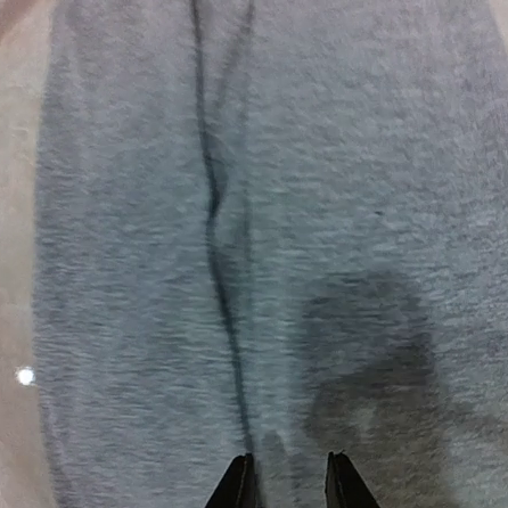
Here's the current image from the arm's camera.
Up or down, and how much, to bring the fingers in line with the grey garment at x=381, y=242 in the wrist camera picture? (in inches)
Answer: up by 1.8 inches
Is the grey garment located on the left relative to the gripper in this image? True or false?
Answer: false
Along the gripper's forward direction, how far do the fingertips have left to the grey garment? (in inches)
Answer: 1.9 inches
